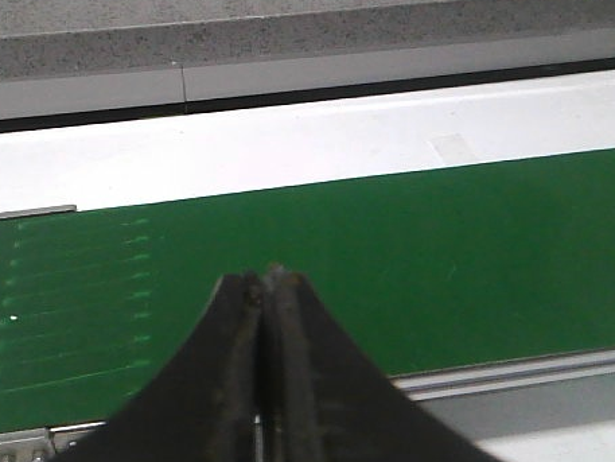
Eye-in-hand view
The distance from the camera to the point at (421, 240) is 41 cm.
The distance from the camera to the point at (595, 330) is 36 cm.
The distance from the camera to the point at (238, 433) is 7 cm.
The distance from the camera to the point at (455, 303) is 37 cm.
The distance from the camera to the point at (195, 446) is 6 cm.
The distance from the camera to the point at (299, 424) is 7 cm.
